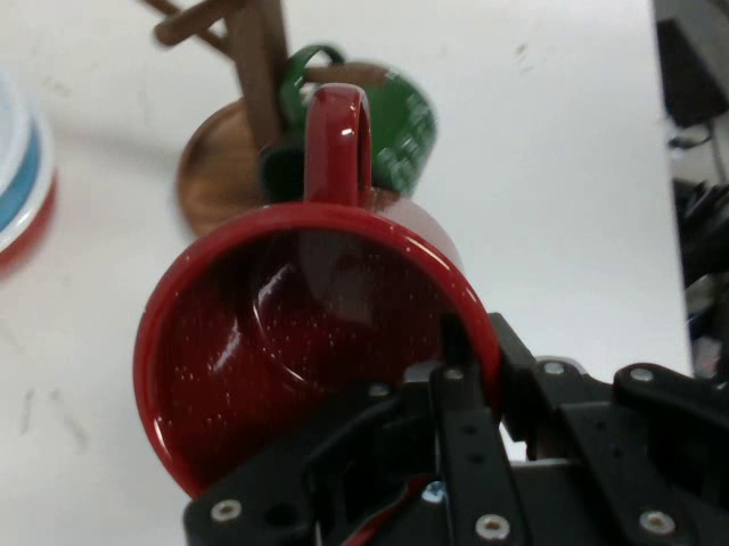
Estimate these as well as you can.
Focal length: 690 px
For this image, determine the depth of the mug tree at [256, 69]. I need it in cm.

Depth: 31.2 centimetres.

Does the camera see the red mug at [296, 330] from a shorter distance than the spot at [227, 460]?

no

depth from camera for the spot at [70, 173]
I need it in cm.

Somewhere near 47.1 centimetres.

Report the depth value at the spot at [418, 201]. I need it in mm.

The depth is 469 millimetres.

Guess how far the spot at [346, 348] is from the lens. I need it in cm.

The camera is 24.3 centimetres from the spot at [346, 348].

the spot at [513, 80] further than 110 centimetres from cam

no

